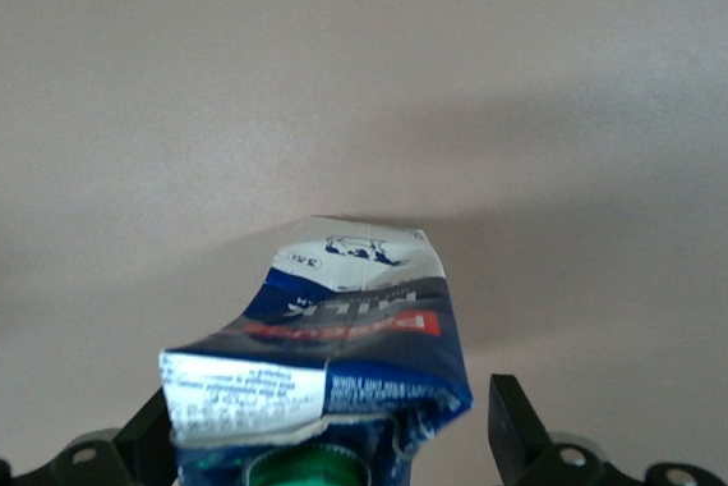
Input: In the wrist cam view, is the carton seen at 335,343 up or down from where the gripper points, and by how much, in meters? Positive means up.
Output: +0.03
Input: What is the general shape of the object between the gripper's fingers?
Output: It is a boxy shape with flat panels that is somewhat crumpled.
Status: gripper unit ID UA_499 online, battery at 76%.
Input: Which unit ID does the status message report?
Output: The status message reports the unit ID UA_499.
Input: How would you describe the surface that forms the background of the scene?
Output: It is a plain, smooth, greyish surface with soft shadows.
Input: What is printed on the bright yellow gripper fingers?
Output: The gripper fingers are black rather than yellow, and no printing is visible on them.
